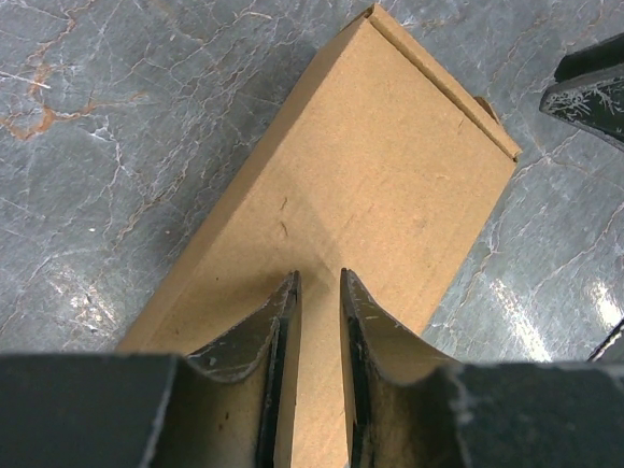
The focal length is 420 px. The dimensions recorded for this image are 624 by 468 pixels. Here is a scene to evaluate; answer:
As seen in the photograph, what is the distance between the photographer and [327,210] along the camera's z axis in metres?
0.153

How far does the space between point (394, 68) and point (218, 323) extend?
112 mm

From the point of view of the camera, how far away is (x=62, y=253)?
17.1 centimetres

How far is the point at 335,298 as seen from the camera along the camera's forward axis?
15.8 centimetres

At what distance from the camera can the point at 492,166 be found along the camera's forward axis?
17.5 cm

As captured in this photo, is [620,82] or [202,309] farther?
[620,82]

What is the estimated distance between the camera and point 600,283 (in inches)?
11.08

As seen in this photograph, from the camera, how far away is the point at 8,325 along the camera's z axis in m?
0.166

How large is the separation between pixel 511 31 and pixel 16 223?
267 millimetres

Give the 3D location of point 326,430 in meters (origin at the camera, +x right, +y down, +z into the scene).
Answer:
(0.006, 0.075, 0.161)

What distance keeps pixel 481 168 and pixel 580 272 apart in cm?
15.7

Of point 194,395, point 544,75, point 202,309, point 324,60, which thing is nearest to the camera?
point 194,395

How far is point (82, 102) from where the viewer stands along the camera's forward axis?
0.169m

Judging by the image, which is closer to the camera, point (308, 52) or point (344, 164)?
point (344, 164)

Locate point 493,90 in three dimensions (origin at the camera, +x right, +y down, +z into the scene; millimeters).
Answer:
(104, -82, 237)

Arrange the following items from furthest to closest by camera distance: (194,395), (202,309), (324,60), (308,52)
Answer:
(308,52), (324,60), (202,309), (194,395)

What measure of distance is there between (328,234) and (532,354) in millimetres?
190

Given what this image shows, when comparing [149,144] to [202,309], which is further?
[149,144]

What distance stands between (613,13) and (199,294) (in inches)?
12.32

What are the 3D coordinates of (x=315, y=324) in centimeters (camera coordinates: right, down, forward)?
(0.1, 3.3, 15.6)

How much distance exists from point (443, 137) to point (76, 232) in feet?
0.500

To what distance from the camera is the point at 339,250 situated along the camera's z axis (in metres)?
0.156

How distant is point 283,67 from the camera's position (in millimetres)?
195
